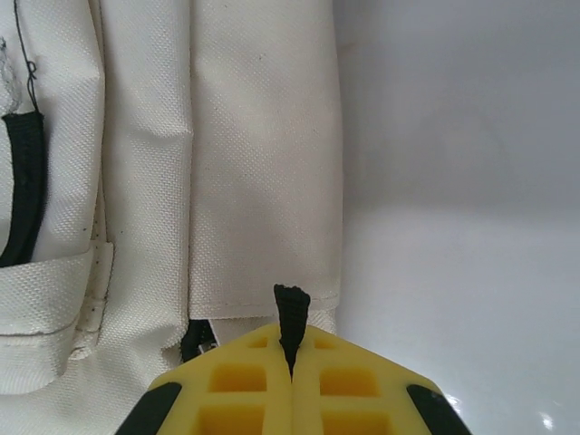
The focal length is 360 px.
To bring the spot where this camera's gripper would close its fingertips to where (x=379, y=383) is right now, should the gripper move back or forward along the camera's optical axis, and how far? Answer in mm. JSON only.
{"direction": "back", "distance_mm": 29}

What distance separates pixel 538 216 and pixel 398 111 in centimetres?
5.9

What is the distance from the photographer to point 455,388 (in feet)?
0.443

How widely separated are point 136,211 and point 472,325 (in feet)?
0.408

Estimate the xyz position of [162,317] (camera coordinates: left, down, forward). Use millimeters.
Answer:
(38, 30, 106)

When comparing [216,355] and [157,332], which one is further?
[157,332]

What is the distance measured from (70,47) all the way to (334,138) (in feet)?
0.294

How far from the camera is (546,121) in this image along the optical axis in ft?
0.378

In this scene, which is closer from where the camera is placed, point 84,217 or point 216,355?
point 216,355

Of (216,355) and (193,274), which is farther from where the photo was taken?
(193,274)

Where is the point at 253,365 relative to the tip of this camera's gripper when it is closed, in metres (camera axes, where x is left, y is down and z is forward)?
(0.008, -0.004, -0.023)

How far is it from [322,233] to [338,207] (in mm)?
12

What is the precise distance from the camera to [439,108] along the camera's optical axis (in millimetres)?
124

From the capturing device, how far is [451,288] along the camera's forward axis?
13.1 cm

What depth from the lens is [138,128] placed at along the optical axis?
4.44 inches

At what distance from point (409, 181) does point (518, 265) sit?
4.7 centimetres

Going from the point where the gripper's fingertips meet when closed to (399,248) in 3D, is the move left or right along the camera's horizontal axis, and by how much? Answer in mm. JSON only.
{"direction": "right", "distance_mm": 40}

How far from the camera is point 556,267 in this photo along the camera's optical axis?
0.120 m

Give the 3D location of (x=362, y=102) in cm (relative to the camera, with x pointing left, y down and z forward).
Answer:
(-2.8, -4.3, 13.3)

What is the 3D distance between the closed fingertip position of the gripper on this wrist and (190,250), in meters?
0.044

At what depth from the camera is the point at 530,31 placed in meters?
0.113

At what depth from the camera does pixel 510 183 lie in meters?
0.121

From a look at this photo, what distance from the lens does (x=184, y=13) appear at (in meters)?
0.111

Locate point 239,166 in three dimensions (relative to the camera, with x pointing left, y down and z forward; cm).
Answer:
(1.6, -1.7, 11.7)

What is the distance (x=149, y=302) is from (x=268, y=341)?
0.046 meters
